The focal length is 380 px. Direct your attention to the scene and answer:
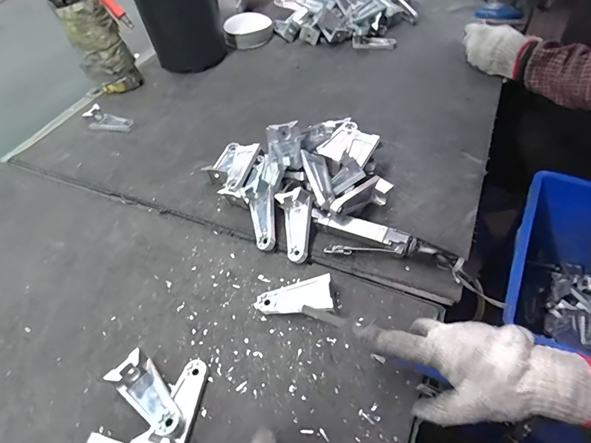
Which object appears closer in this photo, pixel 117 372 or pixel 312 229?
pixel 117 372

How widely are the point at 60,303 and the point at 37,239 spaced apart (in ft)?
0.463

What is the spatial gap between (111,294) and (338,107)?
51.5cm

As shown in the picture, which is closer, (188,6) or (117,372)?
(117,372)

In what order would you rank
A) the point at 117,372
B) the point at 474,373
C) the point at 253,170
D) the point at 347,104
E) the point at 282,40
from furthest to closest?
the point at 282,40 > the point at 347,104 > the point at 253,170 > the point at 117,372 > the point at 474,373

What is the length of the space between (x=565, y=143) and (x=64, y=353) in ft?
3.400

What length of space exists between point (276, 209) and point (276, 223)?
0.92 inches

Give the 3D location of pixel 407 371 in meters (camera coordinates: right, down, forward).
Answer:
(0.121, 0.163, 0.410)

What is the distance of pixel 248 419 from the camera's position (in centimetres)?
39.6

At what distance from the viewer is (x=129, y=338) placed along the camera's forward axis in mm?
464

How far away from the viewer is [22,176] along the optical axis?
0.670m

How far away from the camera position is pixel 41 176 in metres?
0.669

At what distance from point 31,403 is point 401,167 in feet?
1.898

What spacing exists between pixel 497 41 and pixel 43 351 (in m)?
0.880

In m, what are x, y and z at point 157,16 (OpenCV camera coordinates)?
(-0.287, -0.426, 0.785)

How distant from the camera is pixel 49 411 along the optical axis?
1.375 ft

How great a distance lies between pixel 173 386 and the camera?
0.421 metres

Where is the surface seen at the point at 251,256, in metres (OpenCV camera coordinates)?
(-0.061, 0.049, 0.523)

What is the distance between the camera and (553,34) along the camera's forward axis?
1266 millimetres

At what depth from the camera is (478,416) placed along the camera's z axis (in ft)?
1.116

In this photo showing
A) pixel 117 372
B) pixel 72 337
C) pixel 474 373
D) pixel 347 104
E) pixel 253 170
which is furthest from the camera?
pixel 347 104

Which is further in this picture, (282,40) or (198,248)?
(282,40)

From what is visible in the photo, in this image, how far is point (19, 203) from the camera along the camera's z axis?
63.2 centimetres
